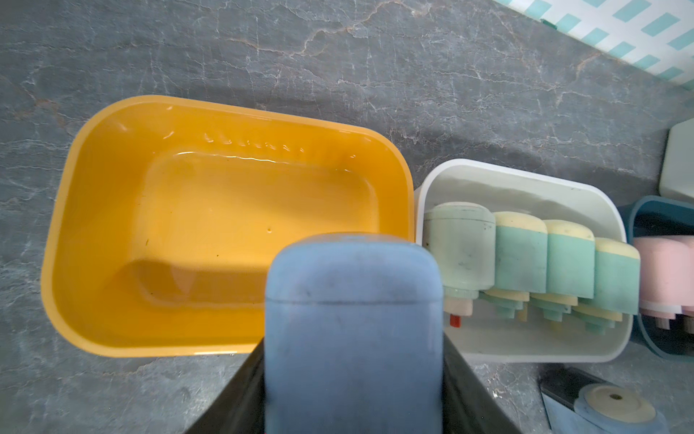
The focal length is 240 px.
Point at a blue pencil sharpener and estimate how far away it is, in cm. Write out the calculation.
Position in the image: (353, 301)
Opposite edges: (265, 334), (442, 334)
Size in pixels = 442 - 265 = 177 px
Real size ≈ 5.1 cm
Distance = focal length × real size / size in pixels = 240 × 5.1 / 177 = 6.9 cm
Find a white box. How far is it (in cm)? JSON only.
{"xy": [486, 169], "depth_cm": 22.9}
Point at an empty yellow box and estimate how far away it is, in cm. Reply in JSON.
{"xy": [75, 262], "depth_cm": 15.8}
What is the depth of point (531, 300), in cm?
24.6
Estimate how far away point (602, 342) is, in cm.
24.3
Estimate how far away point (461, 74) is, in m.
0.32
